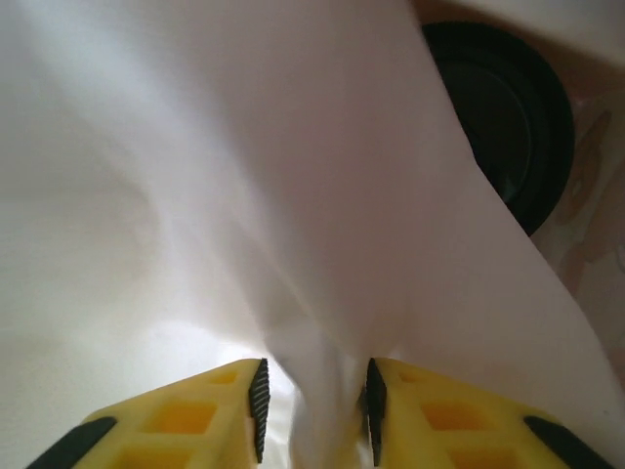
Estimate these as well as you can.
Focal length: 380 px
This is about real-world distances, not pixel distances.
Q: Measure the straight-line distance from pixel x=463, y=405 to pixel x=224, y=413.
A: 4 centimeters
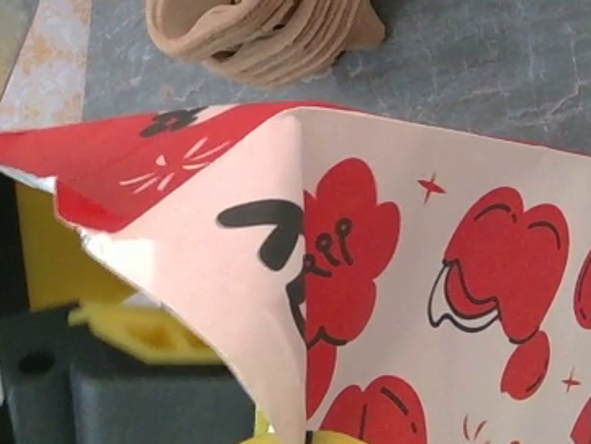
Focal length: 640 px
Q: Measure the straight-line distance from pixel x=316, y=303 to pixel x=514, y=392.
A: 8 centimeters
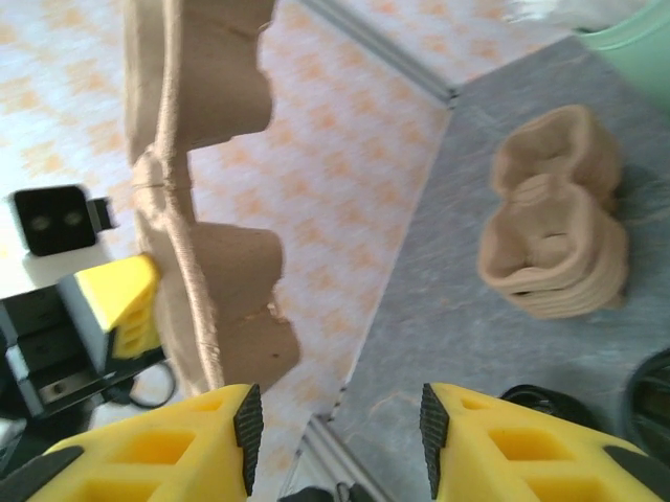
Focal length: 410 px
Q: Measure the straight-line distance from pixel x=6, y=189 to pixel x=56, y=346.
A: 51 centimeters
